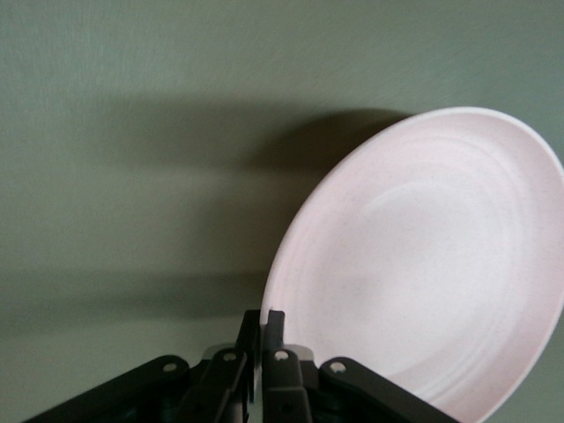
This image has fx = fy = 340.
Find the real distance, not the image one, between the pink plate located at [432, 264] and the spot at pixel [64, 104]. Close to 209 millimetres.
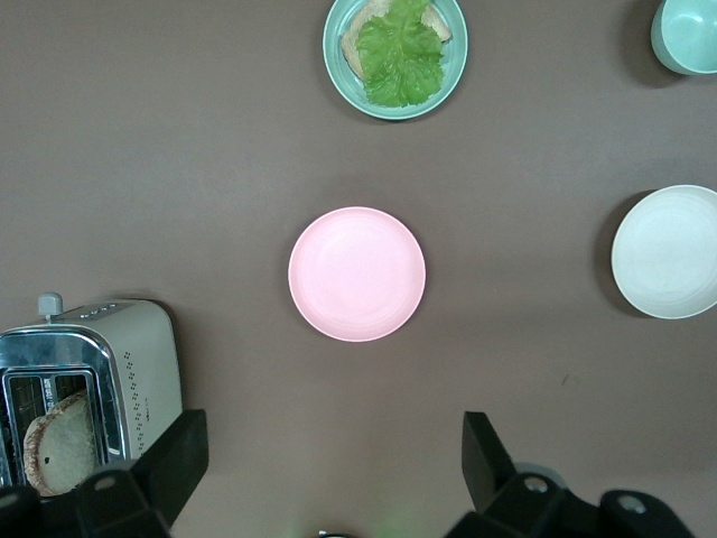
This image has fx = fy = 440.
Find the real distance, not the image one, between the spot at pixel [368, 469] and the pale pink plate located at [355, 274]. Close to 319 millimetres.
